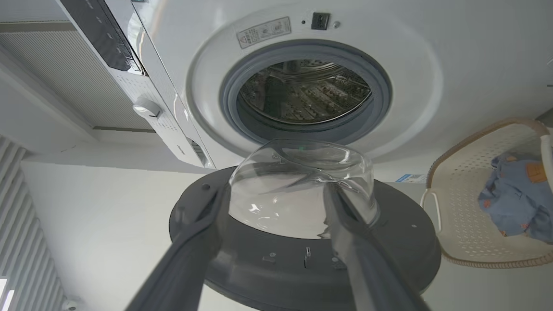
| 3D distance between pixel (307, 36) and pixel (504, 81) | 31.8 centimetres |
| range to pixel (504, 81) | 36.3 centimetres |
| distance from camera to pixel (428, 119) | 47.4 centimetres |
| distance camera to pixel (336, 32) | 31.2 centimetres |
| nearer of pixel (307, 36) and pixel (403, 91) | Pixel (307, 36) |
| pixel (159, 90) depth from viewpoint | 43.7 centimetres |
| depth of pixel (437, 53) | 32.2 centimetres |
